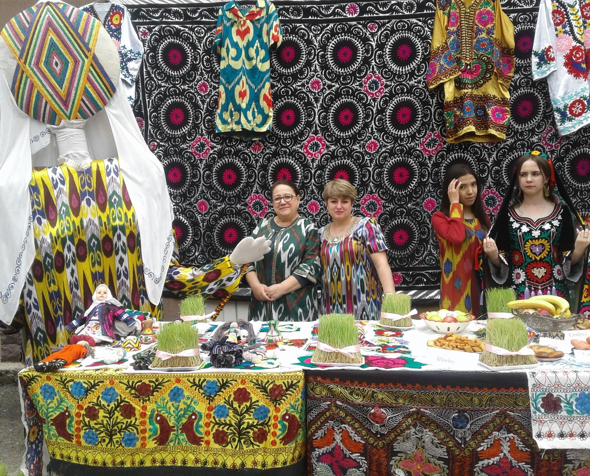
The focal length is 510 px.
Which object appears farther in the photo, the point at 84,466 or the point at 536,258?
the point at 536,258

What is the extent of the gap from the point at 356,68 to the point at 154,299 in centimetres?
222

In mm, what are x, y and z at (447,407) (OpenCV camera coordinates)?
(478, 530, 1603)

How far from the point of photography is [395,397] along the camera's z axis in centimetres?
162

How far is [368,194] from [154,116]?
5.41ft

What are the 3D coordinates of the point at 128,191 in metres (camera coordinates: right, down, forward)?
(-0.76, -0.21, 2.32)

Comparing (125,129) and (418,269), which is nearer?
(125,129)

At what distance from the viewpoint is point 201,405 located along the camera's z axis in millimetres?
1658

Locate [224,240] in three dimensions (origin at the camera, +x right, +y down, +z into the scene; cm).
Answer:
(-52, 2, 378)

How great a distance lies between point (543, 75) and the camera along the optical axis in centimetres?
328

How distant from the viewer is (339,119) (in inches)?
142

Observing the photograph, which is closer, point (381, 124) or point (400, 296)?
point (400, 296)

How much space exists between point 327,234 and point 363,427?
1.42 m

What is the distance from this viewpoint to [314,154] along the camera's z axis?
12.0 ft

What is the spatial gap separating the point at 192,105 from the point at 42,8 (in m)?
1.51

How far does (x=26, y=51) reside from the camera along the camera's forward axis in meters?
2.17

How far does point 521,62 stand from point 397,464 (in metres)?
2.90

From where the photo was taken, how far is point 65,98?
2238mm

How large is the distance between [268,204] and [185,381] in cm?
220

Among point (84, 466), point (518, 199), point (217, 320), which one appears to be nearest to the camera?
point (84, 466)

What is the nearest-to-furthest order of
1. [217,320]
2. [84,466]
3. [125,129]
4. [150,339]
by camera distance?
[84,466], [150,339], [125,129], [217,320]

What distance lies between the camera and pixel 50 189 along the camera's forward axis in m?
2.22

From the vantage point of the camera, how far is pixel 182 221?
12.4ft
